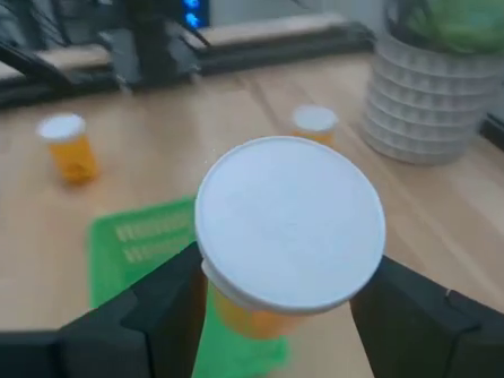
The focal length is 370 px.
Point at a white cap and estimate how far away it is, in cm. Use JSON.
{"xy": [292, 225], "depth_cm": 8.5}
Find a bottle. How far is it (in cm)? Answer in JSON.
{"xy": [60, 129], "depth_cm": 37.1}
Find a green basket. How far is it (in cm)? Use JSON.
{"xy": [138, 238], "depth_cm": 30.9}
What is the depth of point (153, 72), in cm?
54.1
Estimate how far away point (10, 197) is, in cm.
39.6
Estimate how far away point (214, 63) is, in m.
0.580
